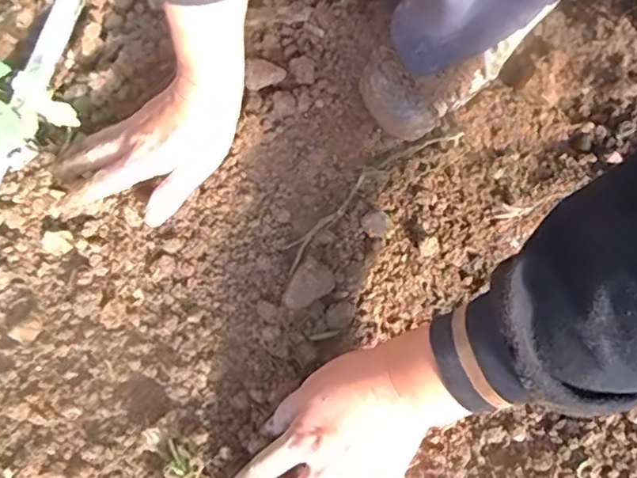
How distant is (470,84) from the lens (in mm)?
450

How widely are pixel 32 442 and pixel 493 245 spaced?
382 mm

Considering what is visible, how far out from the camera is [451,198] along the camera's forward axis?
0.46m

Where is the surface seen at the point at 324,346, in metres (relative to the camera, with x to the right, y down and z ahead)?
(0.004, 0.082, 0.436)

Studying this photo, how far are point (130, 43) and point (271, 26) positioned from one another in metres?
0.13

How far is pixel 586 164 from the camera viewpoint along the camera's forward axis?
1.540 feet

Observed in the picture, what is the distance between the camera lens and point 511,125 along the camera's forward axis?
0.48 metres

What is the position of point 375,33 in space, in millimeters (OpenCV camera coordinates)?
(46, -164, 455)

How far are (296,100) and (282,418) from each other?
259 mm

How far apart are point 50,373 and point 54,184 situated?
0.493ft

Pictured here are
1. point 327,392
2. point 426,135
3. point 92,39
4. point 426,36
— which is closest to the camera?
point 327,392

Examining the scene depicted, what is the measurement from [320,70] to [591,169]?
245 millimetres

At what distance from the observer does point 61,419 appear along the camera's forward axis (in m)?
0.45

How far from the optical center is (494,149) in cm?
47.1

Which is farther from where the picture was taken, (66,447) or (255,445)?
(66,447)

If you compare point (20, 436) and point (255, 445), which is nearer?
point (255, 445)

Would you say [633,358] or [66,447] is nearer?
[633,358]

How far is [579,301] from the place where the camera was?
0.835 feet

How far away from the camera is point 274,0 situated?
19.97 inches

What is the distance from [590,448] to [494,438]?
0.231 ft

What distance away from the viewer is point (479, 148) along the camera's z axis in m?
0.47

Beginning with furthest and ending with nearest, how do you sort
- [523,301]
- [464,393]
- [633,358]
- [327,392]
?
[327,392], [464,393], [523,301], [633,358]

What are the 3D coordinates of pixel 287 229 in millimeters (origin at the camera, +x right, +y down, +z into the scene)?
(-25, -8, 473)
